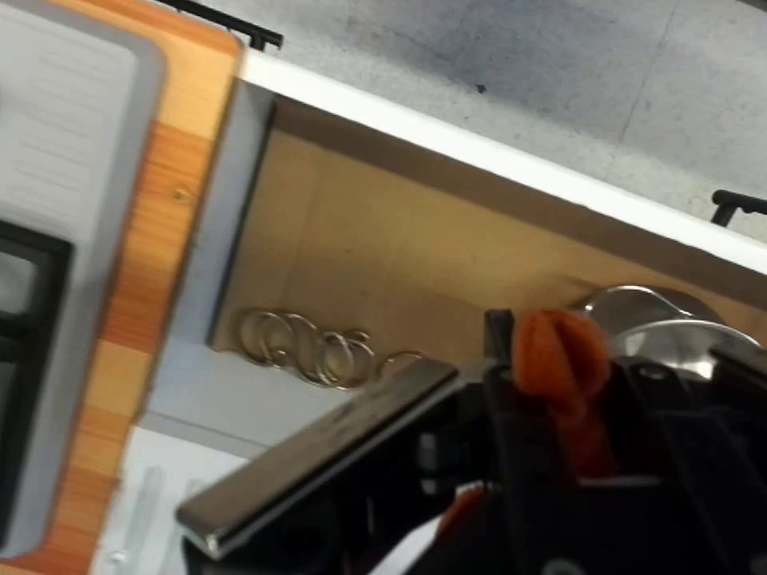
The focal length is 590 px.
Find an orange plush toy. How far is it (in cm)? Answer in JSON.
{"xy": [560, 360], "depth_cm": 12.6}
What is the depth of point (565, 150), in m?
0.792
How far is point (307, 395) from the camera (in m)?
0.313
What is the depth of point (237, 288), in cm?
31.7
